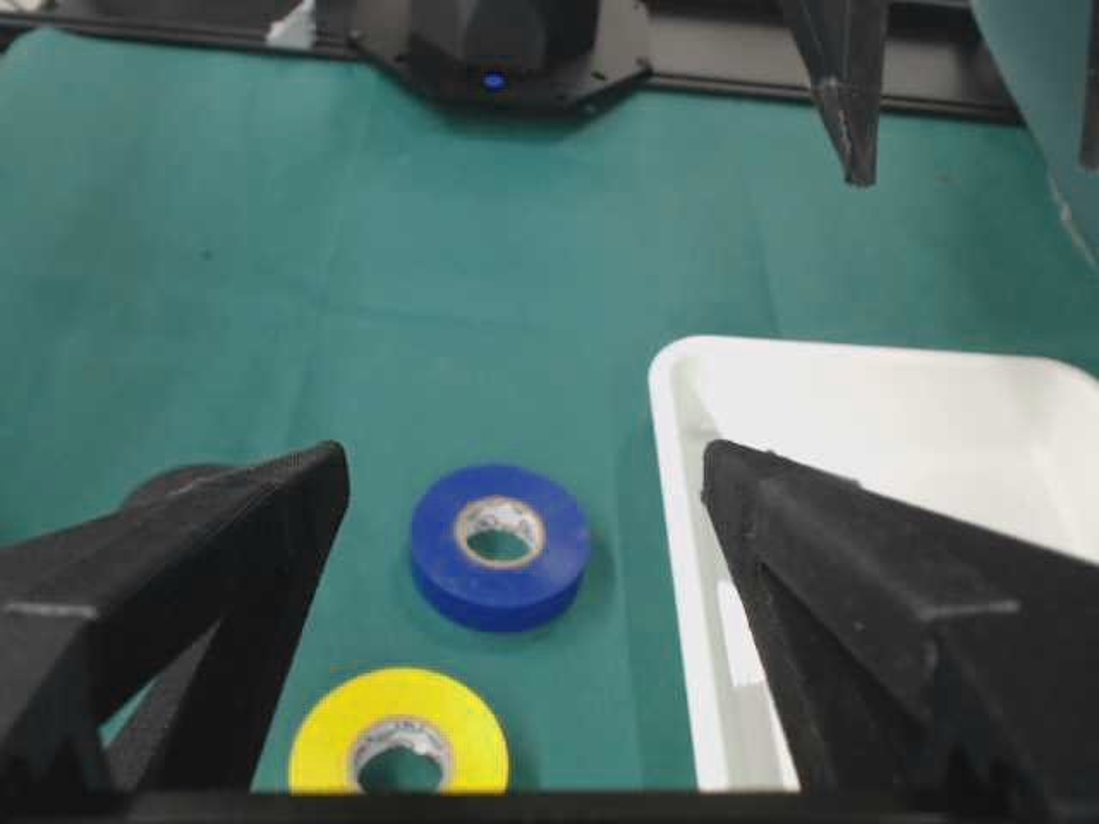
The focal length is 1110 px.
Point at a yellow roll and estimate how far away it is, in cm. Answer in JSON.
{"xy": [421, 711], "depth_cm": 38.8}
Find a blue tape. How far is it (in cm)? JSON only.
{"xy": [512, 596], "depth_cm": 42.2}
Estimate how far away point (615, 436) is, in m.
0.512
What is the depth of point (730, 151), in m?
0.696
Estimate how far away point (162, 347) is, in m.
0.520
